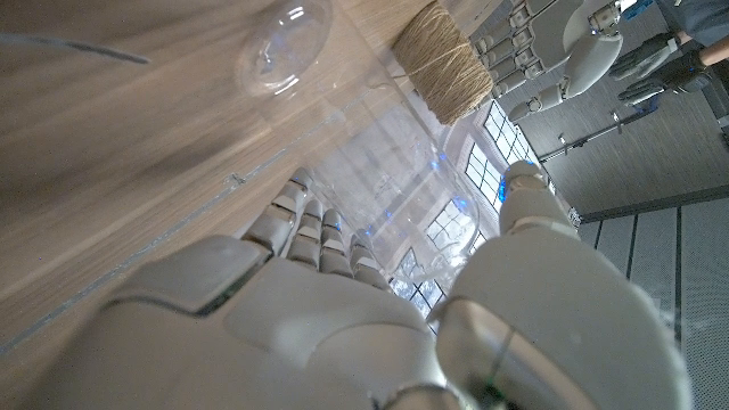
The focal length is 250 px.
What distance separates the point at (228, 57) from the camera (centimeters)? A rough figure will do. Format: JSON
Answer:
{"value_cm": 11}
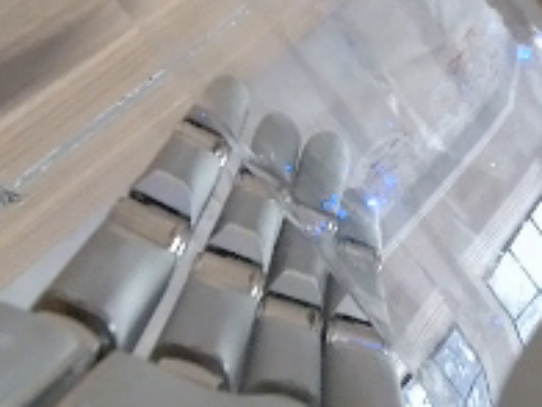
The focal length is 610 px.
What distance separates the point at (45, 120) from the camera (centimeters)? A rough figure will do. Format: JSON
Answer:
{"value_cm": 22}
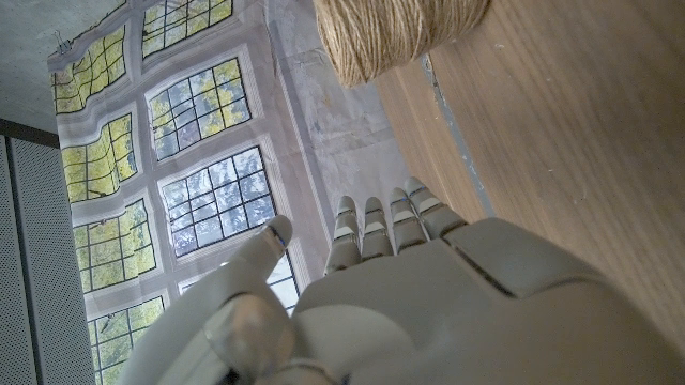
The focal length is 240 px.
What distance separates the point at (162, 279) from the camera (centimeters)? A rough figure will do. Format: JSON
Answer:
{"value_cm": 57}
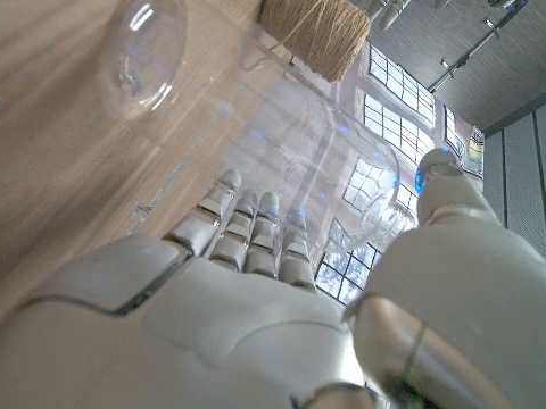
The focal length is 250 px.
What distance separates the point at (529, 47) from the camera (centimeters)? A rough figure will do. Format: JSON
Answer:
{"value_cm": 147}
